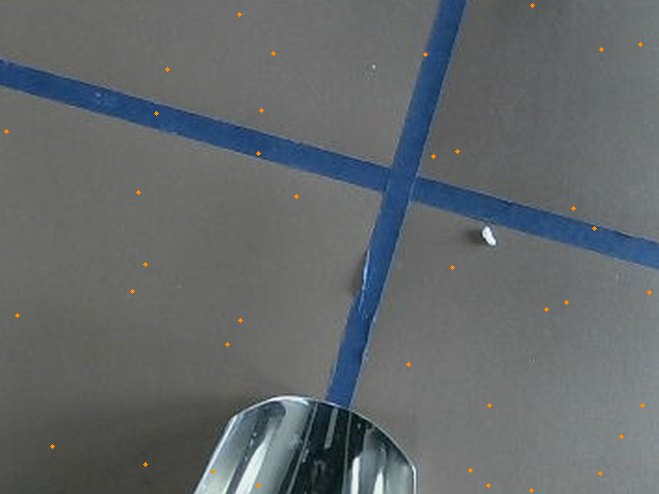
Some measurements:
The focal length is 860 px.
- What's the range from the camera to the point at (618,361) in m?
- Roughly 0.333 metres.
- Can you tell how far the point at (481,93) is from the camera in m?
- Roughly 0.343 metres.
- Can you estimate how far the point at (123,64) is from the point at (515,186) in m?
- Roughly 0.160 metres.
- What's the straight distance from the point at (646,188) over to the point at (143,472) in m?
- Roughly 0.223 metres.
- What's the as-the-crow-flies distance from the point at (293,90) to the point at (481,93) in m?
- Roughly 0.073 metres.
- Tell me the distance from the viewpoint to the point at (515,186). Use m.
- Roughly 0.339 metres.
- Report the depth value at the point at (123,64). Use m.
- Roughly 0.339 metres.
